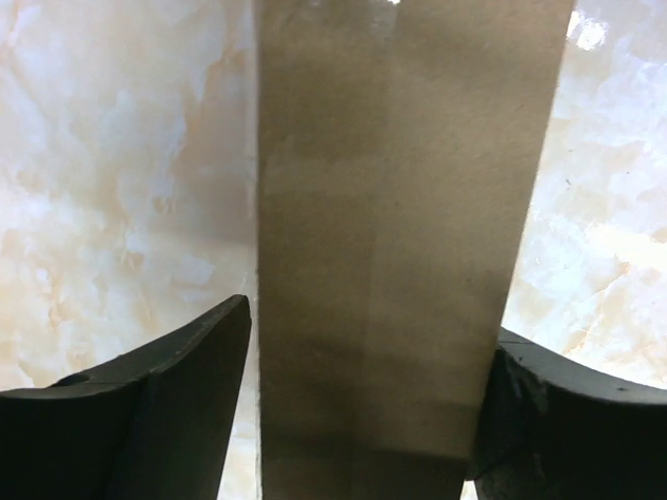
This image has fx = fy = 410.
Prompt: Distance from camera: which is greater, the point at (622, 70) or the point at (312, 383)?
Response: the point at (622, 70)

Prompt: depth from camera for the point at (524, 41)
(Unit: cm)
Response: 6.5 cm

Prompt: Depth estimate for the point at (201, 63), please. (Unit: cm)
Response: 15.0 cm

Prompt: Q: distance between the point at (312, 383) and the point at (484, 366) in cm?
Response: 3.7 cm

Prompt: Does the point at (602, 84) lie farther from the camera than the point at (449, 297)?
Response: yes

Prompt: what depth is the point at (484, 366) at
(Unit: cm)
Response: 8.7 cm

